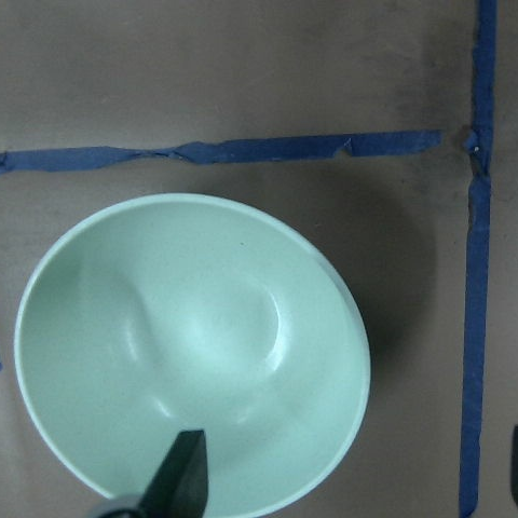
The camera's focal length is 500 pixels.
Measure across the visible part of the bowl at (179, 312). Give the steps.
True size ≈ 13.5 cm
Opposite edges: (17, 318), (368, 388)
Size in pixels = √((368 − 17)² + (388 − 318)²) = 358 px
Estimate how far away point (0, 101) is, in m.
0.218
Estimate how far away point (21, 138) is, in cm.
22.1
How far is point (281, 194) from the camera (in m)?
0.224
